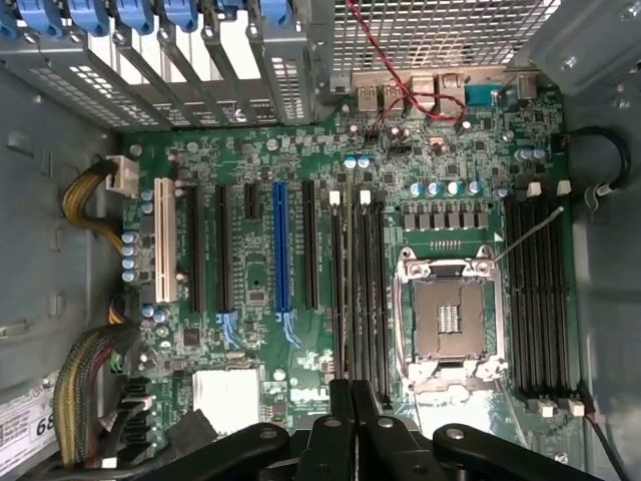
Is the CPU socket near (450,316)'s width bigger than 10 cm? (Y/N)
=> N.
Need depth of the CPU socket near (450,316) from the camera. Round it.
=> 28 cm.
